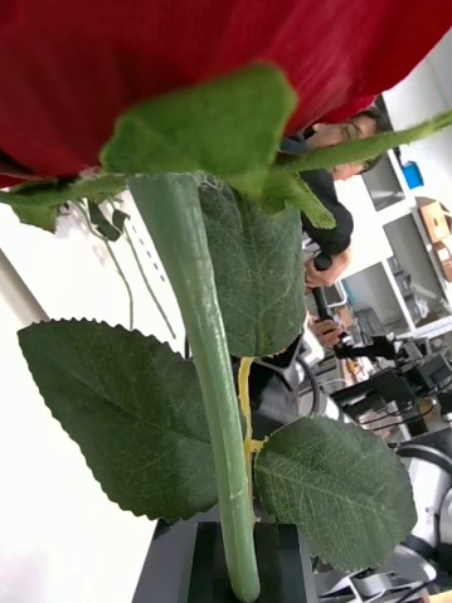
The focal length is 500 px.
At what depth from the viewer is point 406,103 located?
4661 mm

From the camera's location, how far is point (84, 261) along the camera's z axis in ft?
2.669

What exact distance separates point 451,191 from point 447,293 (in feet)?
3.460

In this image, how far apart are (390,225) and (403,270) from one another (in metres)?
0.483

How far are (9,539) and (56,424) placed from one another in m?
0.144

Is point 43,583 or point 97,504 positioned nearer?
point 43,583

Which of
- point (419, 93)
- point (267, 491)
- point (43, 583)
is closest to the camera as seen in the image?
point (267, 491)

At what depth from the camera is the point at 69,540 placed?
54.1cm

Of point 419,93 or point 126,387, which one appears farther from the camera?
point 419,93

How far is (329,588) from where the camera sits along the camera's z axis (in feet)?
7.035

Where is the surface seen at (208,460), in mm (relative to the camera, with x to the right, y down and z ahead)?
(-4, 32, 102)

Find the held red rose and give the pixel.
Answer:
[204,0]

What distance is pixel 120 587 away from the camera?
22.84 inches

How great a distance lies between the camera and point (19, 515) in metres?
0.497

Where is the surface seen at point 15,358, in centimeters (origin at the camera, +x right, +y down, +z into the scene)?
(-24.1, 6.5, 58.0)

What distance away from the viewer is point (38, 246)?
71.5cm

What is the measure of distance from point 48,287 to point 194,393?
640 millimetres

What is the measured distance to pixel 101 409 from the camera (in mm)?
103
